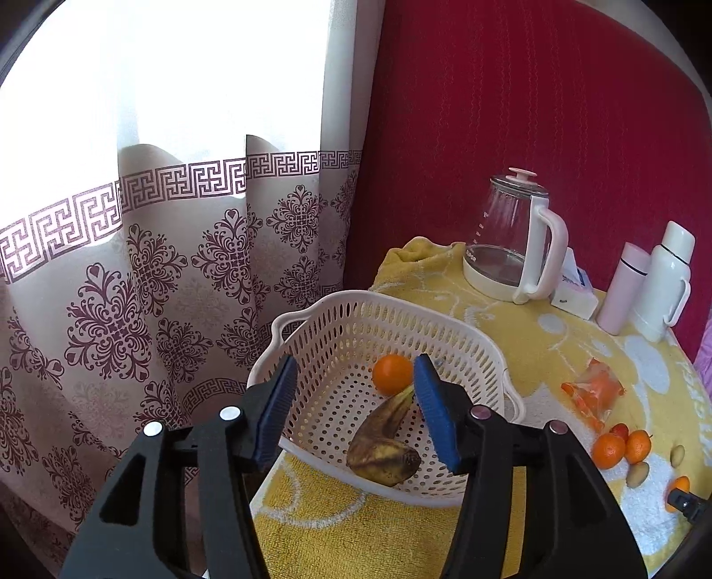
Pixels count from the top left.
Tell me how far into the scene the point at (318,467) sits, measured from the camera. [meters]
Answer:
I'd estimate 0.11 meters.
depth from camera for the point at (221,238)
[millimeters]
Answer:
Close to 351 millimeters.
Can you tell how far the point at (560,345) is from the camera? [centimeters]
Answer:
About 29 centimeters from the camera.
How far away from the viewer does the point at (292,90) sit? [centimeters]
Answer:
I'd estimate 44 centimeters.
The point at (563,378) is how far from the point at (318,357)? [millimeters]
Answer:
Looks like 291 millimeters.
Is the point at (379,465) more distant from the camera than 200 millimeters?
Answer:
nope
